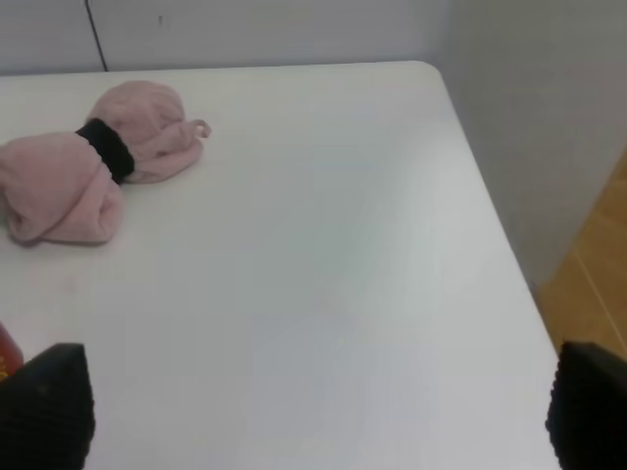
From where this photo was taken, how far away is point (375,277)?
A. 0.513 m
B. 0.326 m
A
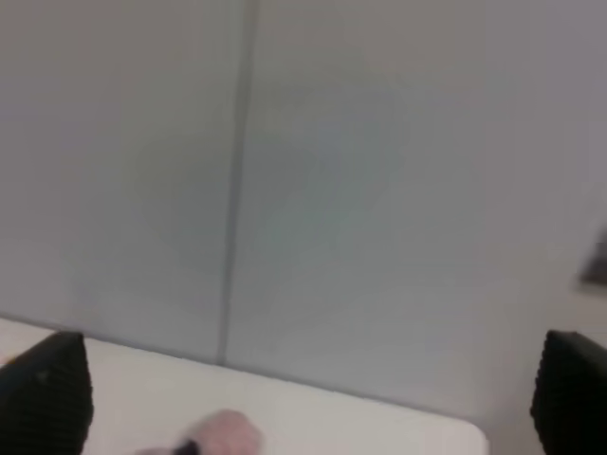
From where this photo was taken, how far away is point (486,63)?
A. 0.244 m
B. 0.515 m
B
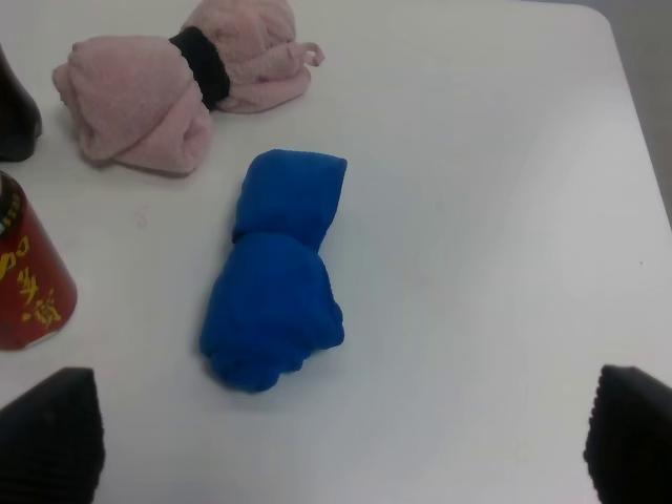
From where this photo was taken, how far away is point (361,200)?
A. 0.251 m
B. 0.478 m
B
